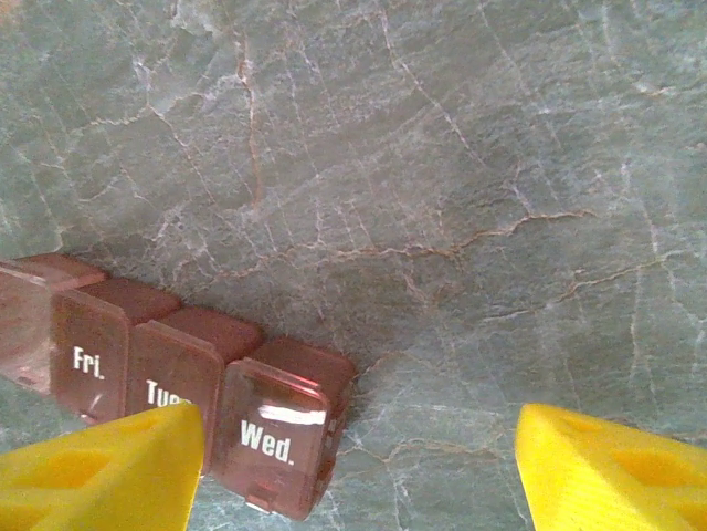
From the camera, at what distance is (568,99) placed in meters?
0.090

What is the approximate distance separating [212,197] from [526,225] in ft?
0.274

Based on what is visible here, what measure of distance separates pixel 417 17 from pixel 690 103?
0.058 meters

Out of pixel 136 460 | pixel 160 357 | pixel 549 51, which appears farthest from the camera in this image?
pixel 160 357

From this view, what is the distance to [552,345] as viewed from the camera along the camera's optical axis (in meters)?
0.101

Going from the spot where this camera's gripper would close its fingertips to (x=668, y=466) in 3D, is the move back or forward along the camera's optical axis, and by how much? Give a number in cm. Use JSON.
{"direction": "back", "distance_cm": 2.4}

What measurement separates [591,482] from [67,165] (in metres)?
0.161

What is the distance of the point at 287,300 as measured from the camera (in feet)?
0.398

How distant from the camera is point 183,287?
0.132m

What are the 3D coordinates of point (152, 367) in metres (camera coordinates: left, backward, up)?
(0.053, -0.111, -0.027)

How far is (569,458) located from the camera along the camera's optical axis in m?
0.072

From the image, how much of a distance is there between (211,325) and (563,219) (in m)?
0.091

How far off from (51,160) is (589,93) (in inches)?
6.12

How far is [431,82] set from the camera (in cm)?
9.7

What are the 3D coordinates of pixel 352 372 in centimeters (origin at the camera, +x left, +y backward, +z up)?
(0.1, -11.6, -3.0)

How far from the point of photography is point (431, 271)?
4.20 inches

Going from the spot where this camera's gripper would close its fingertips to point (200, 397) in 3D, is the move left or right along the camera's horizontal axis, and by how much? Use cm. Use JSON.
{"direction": "left", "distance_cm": 4.0}

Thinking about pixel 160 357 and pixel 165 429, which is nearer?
pixel 165 429

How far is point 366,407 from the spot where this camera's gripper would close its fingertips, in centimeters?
2.8

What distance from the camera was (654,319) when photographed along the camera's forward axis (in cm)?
9.3

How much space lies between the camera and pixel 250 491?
110 mm

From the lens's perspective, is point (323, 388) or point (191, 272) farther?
point (191, 272)

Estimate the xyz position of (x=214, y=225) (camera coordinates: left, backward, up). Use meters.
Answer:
(0.041, -0.124, 0.011)

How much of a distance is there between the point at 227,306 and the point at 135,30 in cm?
8.1

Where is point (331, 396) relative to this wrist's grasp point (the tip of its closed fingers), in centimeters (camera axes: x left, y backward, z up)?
(0.6, -0.7, 0.4)

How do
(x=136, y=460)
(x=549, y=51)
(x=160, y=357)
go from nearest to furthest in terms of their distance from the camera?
(x=136, y=460), (x=549, y=51), (x=160, y=357)

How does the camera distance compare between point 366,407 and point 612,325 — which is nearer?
point 612,325
